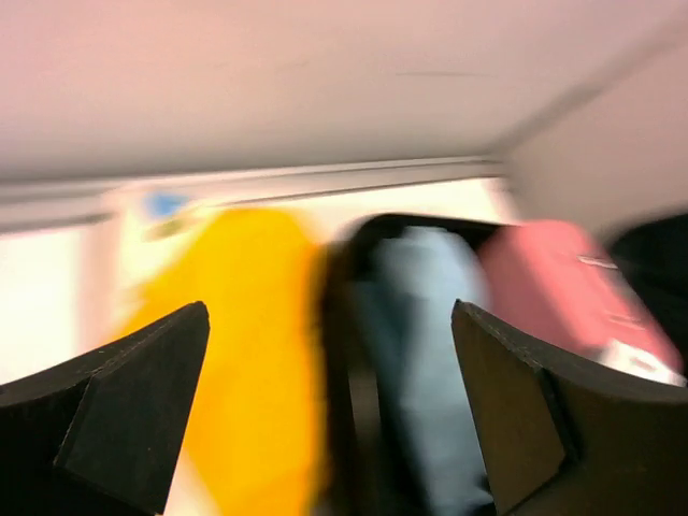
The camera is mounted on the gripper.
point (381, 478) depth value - 342 millimetres
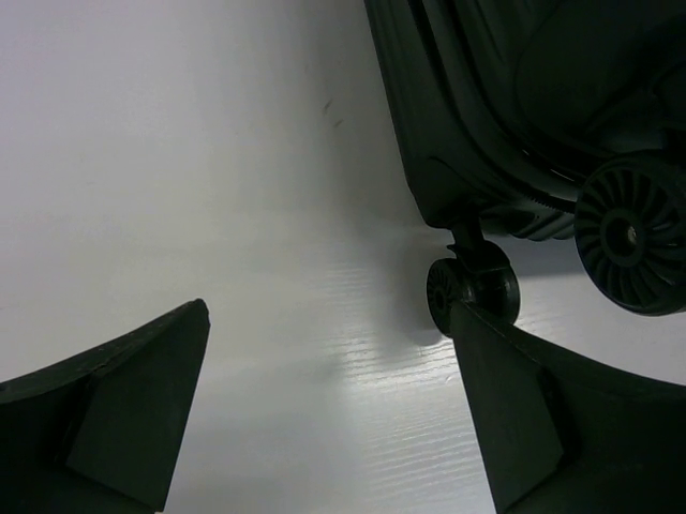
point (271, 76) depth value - 329 millimetres
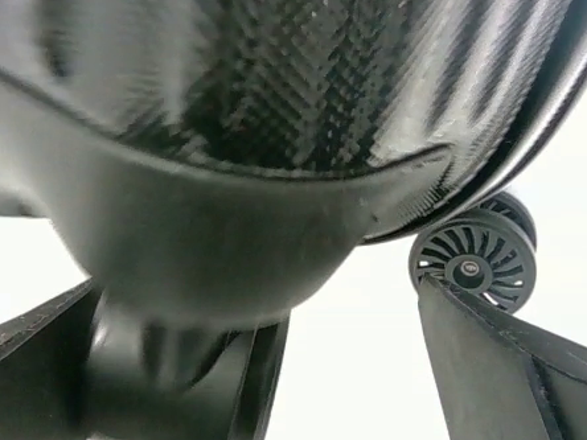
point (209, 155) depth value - 70 millimetres
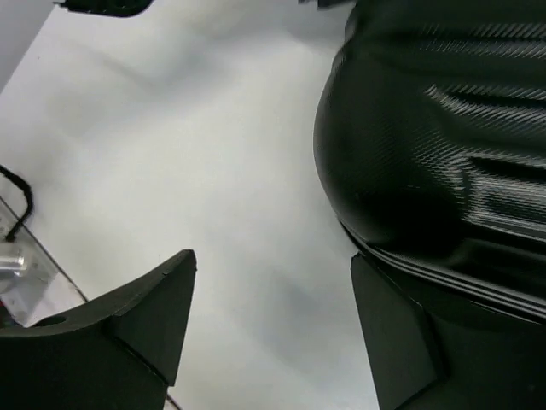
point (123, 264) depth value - 399 millimetres
